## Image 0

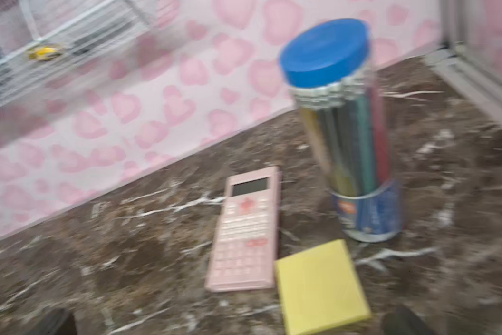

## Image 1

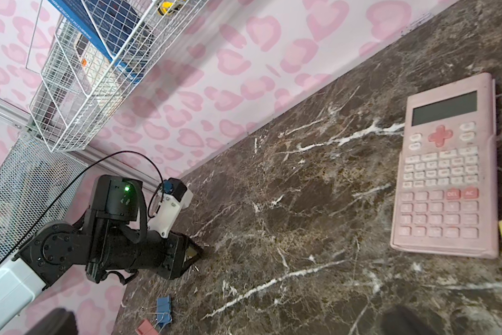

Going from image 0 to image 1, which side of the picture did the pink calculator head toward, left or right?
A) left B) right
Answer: B)
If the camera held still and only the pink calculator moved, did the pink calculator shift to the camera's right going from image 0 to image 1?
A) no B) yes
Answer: B)
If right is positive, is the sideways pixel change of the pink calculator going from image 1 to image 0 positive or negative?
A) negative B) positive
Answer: A)
